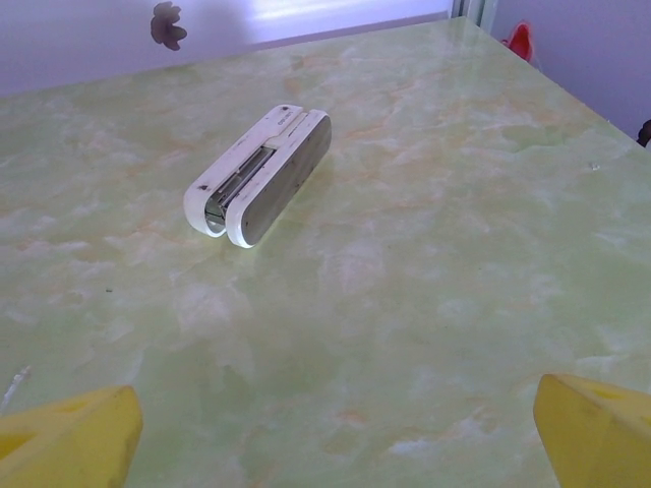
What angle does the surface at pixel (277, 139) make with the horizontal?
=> 3 degrees
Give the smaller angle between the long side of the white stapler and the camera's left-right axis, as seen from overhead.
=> 64 degrees
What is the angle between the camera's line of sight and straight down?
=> 41 degrees
